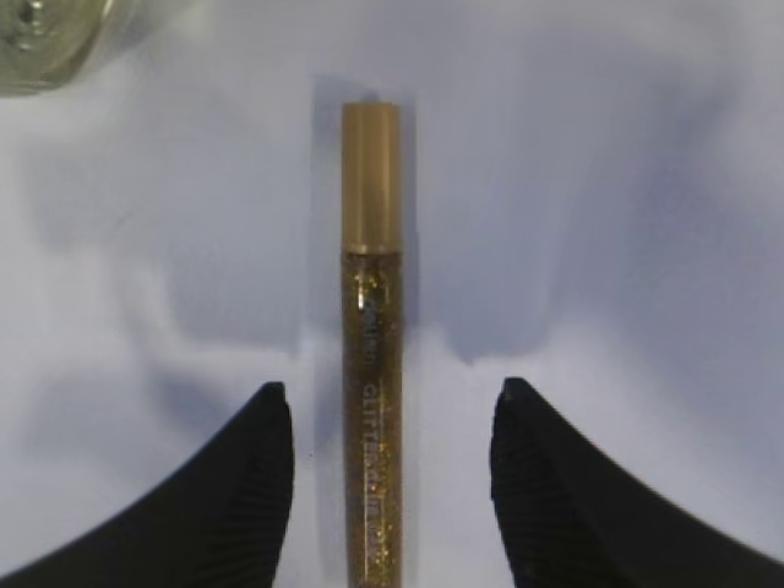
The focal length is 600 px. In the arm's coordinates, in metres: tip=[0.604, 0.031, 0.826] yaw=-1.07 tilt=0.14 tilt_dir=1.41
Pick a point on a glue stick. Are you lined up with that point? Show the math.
Glue stick: at (370, 343)
Where the gripper would land: (395, 358)
Gap right in the picture ~ -0.005 m
Gap up in the picture ~ 0.003 m
Picture right, in the arm's axes = (cos(yaw), sin(yaw)) = (cos(-1.07), sin(-1.07)) = (0.480, -0.877)
Picture up, in the arm's axes = (-sin(yaw), cos(yaw)) = (0.877, 0.480)
Move = gap right * picture right + gap up * picture up = -0.005 * (0.480, -0.877) + 0.003 * (0.877, 0.480) = (0.000, 0.006) m
Goal = tip + move = (0.604, 0.031) + (0.000, 0.006) = (0.604, 0.037) m
Length of the move = sqrt(0.000**2 + 0.006**2) = 0.006 m
Lined up (within 0.02 m)? 0.006 < 0.02, so yes
